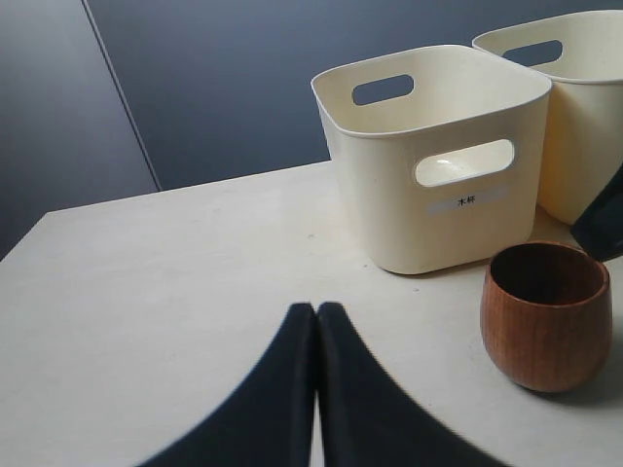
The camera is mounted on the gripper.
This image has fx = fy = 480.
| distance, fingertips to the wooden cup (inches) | 8.4 |
